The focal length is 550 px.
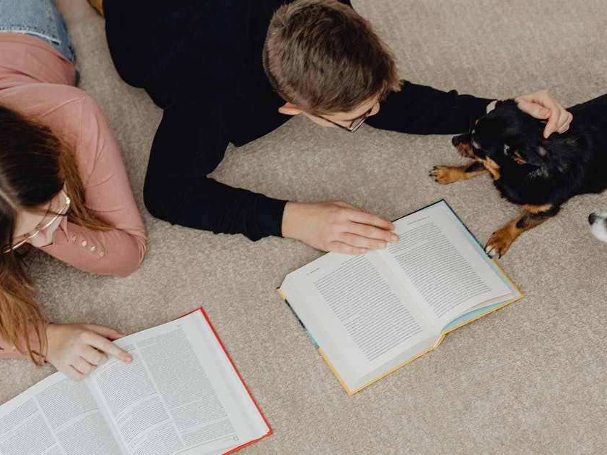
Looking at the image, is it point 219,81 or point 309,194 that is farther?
point 309,194

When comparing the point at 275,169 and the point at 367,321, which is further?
the point at 275,169

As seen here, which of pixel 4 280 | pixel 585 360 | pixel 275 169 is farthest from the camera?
pixel 275 169

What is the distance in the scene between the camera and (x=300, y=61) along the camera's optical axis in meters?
0.93

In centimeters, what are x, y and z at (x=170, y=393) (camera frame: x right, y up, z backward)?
(-28, -36, -118)

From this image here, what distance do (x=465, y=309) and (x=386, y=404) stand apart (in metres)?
0.28

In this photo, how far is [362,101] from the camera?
0.97 metres

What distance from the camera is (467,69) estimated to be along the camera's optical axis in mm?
1645

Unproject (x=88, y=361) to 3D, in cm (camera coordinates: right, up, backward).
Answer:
(-45, -28, -117)

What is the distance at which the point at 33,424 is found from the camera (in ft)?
3.82

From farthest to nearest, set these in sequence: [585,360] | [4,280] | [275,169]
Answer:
[275,169] → [585,360] → [4,280]

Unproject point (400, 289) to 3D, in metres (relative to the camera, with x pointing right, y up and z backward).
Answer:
(0.22, -0.14, -1.24)

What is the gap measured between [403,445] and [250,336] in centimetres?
42

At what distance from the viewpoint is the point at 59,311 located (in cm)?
134

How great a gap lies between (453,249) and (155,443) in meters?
0.78

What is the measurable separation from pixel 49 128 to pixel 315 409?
31.2 inches

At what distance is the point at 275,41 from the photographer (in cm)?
95

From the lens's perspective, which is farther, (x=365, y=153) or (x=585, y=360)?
(x=365, y=153)

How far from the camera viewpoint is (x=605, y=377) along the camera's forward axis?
1.24 m

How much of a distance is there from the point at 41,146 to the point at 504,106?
2.93 feet

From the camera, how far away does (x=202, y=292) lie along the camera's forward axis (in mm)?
1357

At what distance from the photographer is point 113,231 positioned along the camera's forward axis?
4.09 feet

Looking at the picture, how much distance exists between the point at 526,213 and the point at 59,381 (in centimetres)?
114
